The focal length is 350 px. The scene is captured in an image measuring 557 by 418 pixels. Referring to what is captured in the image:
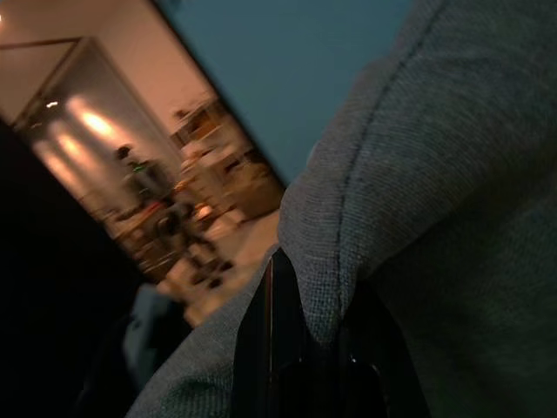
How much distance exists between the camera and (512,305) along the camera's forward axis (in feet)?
0.304

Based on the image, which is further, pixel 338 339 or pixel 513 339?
pixel 513 339

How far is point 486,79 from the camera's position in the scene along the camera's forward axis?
7.3cm

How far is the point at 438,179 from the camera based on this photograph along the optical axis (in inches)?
2.76

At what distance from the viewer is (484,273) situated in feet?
0.303

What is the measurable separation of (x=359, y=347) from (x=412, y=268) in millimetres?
36

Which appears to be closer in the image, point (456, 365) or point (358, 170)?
point (358, 170)

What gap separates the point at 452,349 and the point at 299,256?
0.058 metres

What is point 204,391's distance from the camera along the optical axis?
96mm

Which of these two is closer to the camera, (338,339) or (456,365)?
(338,339)

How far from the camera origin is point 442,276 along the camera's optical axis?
93mm

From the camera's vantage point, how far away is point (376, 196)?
69 mm

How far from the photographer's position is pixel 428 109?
0.234 feet

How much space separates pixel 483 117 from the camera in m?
0.072

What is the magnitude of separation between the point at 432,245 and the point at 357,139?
3.8 centimetres

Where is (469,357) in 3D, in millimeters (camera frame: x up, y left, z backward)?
(-43, -53, -98)

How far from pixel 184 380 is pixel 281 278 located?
1.88 inches

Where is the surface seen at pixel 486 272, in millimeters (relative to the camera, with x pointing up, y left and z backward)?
(-18, -55, -92)

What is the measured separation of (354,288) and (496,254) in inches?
1.81

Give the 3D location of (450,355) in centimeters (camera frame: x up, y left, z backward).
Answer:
(-4.2, -4.8, -9.9)
